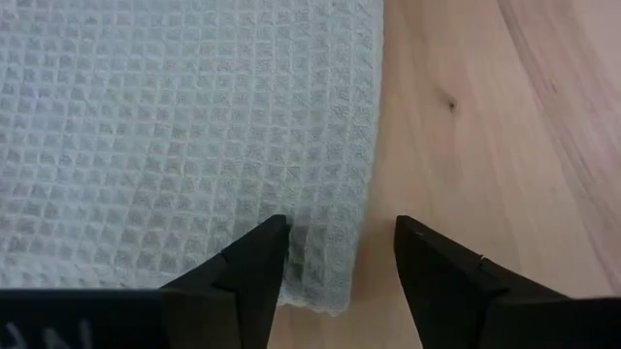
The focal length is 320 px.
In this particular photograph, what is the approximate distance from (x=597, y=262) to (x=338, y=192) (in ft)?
0.27

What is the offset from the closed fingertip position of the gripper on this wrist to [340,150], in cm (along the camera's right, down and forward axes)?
(-0.1, -2.9, 0.2)

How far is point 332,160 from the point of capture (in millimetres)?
111

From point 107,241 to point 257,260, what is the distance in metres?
0.08

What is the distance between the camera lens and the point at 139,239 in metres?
0.11

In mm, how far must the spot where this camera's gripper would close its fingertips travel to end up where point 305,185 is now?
21

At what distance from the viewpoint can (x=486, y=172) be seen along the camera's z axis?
104 mm

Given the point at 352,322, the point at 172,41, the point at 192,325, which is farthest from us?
the point at 172,41

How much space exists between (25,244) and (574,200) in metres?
0.19

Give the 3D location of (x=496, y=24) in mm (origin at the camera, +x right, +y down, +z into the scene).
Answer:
(66, -55, 112)

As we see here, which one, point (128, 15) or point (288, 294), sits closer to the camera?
point (288, 294)

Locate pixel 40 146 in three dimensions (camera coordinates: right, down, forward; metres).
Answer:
(-0.109, -0.012, 0.124)

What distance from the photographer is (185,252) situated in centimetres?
11.1

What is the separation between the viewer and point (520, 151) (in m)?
0.10

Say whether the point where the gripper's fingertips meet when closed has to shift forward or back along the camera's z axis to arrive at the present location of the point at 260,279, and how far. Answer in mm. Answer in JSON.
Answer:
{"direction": "back", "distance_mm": 41}

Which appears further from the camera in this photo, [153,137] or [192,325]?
[153,137]

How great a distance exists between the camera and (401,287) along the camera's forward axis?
10.2cm

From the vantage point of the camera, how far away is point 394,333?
0.10 meters

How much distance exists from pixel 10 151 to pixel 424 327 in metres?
0.16

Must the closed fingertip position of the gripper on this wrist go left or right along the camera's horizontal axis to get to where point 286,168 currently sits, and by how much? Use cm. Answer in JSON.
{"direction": "left", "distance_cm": 2.0}

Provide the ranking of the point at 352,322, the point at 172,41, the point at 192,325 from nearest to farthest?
the point at 192,325
the point at 352,322
the point at 172,41

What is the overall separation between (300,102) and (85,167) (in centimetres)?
8.8

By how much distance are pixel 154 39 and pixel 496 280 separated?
14.2cm

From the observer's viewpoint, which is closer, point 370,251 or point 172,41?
point 370,251

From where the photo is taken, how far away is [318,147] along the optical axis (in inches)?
4.44

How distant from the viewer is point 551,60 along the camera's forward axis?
107 millimetres

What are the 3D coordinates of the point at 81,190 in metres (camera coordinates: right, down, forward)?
(-0.089, 0.005, 0.120)
